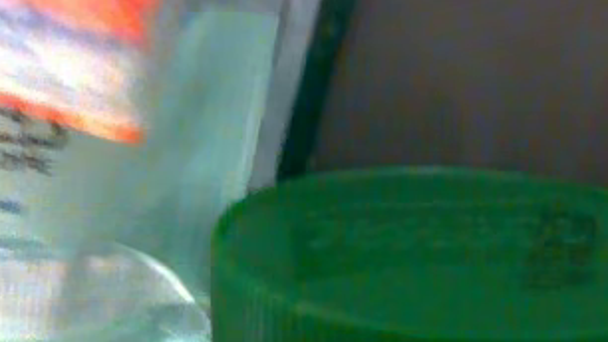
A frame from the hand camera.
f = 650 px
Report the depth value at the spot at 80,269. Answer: 0.09 m
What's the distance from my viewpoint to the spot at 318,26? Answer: 0.11 m
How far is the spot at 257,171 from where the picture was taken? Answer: 0.10 m
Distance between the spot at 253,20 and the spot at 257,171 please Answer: 0.02 m
